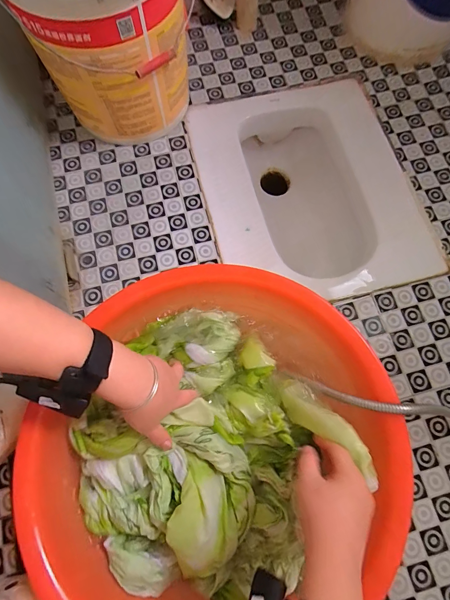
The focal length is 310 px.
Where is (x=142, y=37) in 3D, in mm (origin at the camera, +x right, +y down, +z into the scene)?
(-125, -401, 487)

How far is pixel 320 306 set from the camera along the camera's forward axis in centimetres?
43.4

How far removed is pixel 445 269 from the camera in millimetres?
589

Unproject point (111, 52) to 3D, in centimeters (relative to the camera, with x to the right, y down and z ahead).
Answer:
(-17.3, -37.7, 48.6)

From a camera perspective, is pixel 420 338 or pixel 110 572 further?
pixel 420 338

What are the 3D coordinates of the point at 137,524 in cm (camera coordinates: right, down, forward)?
(-11.6, 29.7, 40.1)

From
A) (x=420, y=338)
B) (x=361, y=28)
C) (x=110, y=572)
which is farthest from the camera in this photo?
(x=361, y=28)

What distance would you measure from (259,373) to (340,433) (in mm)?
136

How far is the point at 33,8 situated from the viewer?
0.454 metres

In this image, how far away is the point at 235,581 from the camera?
392mm

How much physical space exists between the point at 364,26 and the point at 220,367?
840 millimetres

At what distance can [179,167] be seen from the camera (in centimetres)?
66.7

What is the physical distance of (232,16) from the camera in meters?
0.735

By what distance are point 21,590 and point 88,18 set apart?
0.777 m

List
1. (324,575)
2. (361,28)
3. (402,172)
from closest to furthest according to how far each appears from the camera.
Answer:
(324,575) → (402,172) → (361,28)

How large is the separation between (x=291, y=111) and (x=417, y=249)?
41.4 cm

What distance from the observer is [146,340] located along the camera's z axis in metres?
0.482

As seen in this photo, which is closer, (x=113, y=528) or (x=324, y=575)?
(x=324, y=575)

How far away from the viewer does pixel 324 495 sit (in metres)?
0.309

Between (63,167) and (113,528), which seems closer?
(113,528)

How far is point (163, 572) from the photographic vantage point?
395 mm

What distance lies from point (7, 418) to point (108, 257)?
0.315 meters

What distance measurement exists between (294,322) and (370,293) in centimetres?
21.0
